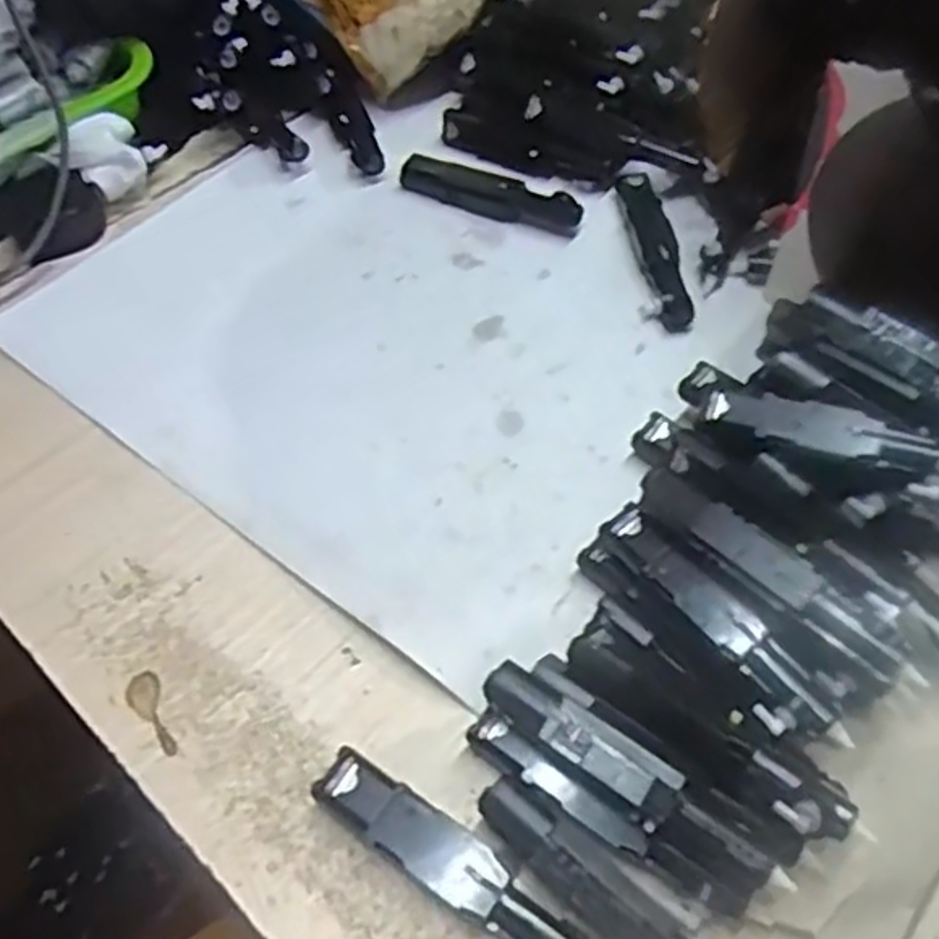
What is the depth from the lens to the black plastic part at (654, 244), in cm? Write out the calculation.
Edge pixels: (629, 174), (684, 333)
Physical span parallel to the image plane ≈ 10.4 cm
Span in the image = √((684 − 629)² + (333 − 174)²) = 168 px
Focal length ≈ 900 px
Distance from the camera = focal length × physical span ÷ span in the image = 900 × 10.4 ÷ 168 = 55.7 cm
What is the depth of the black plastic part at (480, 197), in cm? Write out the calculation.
Edge pixels: (401, 171), (581, 221)
Physical span parallel to the image plane ≈ 12.2 cm
Span in the image = √((581 − 401)² + (221 − 171)²) = 187 px
Distance from the camera = focal length × physical span ÷ span in the image = 900 × 12.2 ÷ 187 = 58.7 cm
